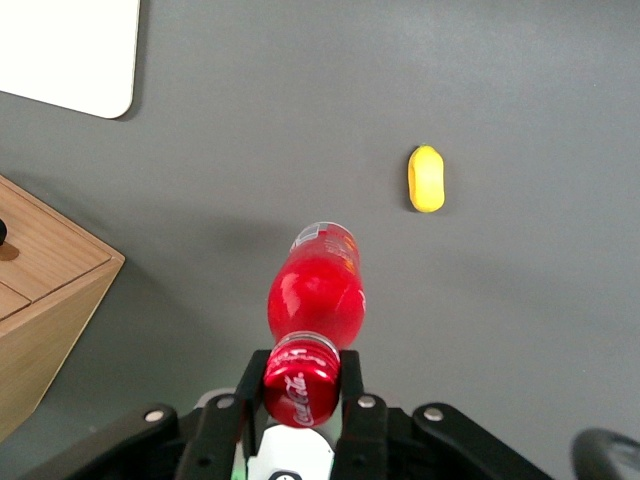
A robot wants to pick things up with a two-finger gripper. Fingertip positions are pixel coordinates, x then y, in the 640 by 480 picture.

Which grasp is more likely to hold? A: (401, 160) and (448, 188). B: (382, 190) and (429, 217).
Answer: A

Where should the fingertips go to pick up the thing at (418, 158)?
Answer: [[400, 179], [446, 177]]

